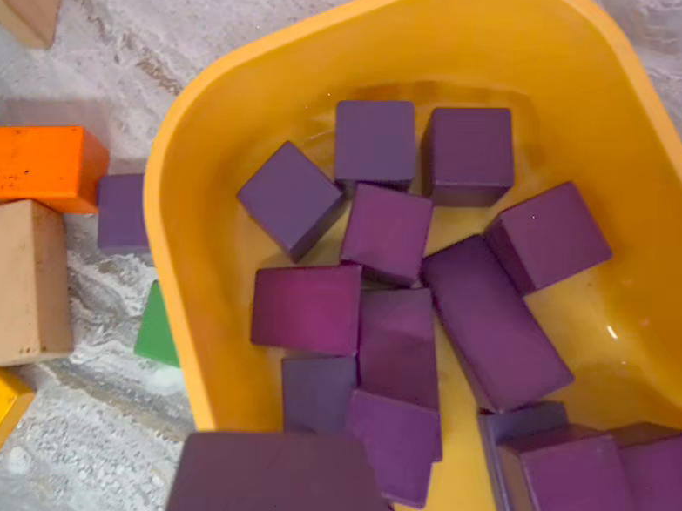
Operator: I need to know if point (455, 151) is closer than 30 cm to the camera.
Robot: yes
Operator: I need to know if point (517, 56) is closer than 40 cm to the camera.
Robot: yes
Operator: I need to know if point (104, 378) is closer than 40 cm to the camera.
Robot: yes
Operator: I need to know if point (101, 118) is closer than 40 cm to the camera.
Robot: yes
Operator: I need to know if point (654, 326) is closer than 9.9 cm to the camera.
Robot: no
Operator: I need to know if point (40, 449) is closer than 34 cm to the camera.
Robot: yes
